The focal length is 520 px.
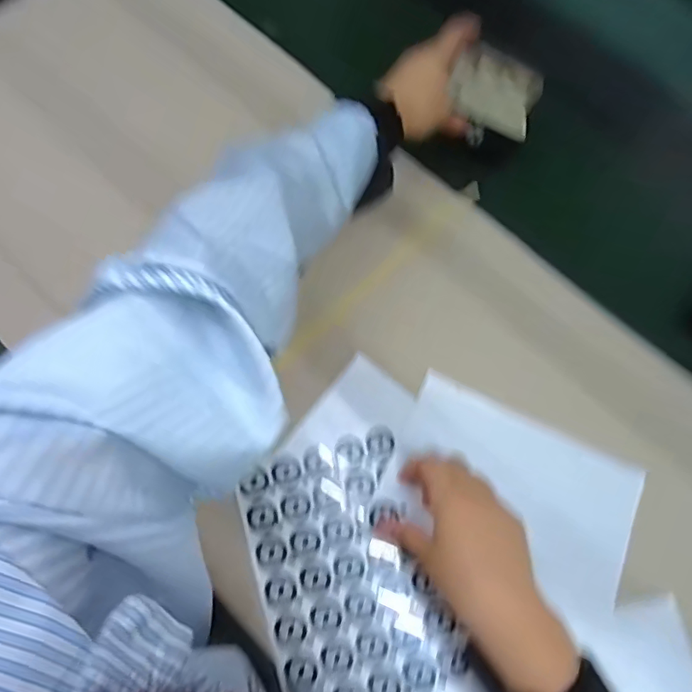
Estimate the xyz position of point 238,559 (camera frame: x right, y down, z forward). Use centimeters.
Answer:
(-7.5, 14.8, 35.0)

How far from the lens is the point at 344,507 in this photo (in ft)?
1.207

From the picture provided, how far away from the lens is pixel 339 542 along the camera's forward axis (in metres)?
0.359

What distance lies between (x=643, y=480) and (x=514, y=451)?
9.6cm

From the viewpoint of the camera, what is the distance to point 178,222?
0.256 meters

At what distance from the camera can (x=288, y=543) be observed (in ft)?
1.172

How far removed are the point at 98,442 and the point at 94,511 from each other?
23 mm

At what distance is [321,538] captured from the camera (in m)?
0.360

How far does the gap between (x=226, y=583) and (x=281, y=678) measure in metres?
0.069

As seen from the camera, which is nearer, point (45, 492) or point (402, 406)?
point (45, 492)

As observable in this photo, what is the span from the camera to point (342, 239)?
0.436m

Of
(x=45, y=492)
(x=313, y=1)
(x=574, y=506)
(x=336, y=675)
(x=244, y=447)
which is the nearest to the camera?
(x=45, y=492)

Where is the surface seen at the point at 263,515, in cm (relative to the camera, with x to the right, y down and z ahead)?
(-5.9, 12.1, 36.2)

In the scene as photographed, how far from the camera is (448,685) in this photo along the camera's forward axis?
1.075ft

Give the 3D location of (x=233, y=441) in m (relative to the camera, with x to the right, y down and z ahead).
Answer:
(-0.046, 0.039, 0.209)

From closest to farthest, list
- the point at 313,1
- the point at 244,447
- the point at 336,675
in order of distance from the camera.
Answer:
the point at 244,447
the point at 336,675
the point at 313,1

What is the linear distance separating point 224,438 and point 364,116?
256mm

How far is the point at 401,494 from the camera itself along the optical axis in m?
0.372

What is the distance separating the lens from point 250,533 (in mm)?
357

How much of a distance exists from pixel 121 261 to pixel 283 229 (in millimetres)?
86

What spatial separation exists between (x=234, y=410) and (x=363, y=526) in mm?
190

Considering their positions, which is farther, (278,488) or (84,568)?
(278,488)

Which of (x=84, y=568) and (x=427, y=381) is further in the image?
(x=427, y=381)
